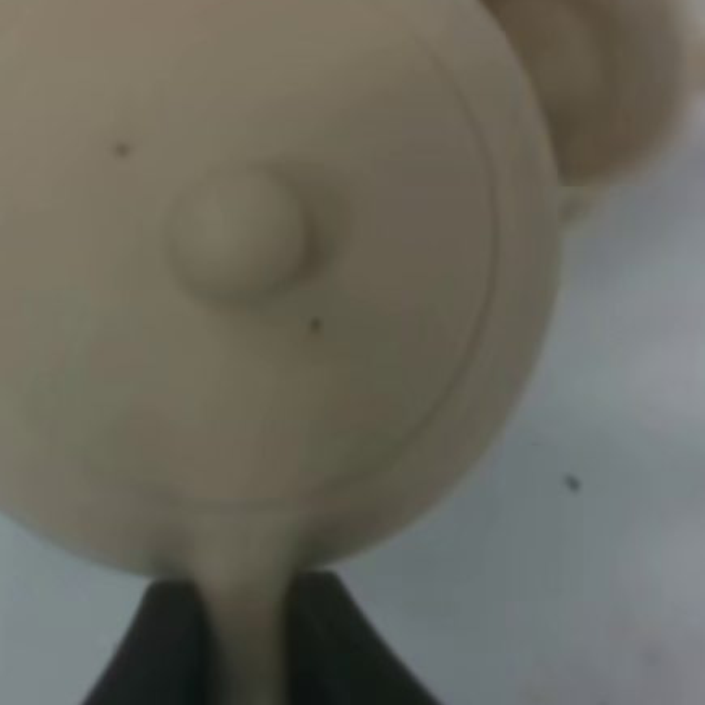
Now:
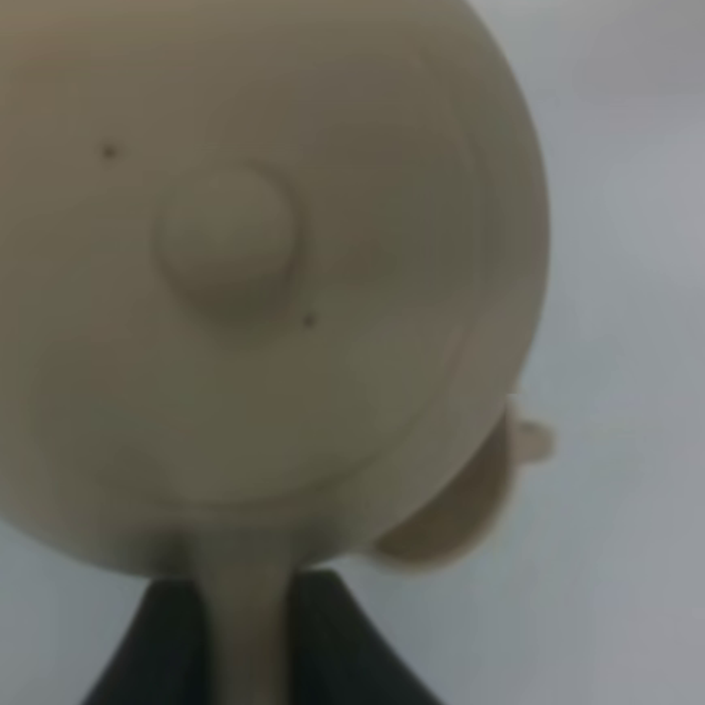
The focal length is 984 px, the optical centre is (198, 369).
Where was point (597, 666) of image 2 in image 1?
out of view
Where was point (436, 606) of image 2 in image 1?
[658, 337]
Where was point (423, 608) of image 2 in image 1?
[640, 337]
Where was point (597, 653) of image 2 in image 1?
out of view
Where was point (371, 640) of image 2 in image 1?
on the gripper
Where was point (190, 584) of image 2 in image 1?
on the gripper
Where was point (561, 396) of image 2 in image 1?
out of view
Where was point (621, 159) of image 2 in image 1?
out of view
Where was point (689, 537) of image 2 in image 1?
out of view
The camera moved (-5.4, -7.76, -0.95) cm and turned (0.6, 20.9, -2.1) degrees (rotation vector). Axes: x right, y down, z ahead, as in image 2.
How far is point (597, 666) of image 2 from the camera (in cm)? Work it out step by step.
In image 1: out of view, so can't triangulate
Depth ≈ 35.2 cm
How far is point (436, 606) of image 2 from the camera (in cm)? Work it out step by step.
In image 1: (658, 337)
Lens distortion: small
Without the rotation = (658, 337) rotated by (-0.6, -20.9, 2.1) degrees = (270, 359)
Disparity in y = 359 - 606 = -247 px
Pixels from centre = 359 - 369 = -10 px
Depth = (focal length * move down - pixels from centre * move ahead) / disparity = (984 * (-7.76) - (-10) * (-0.95)) / (-247) = (-7635.84 - 9.5) / (-247) = -7645.34 / (-247) = 31.0 cm
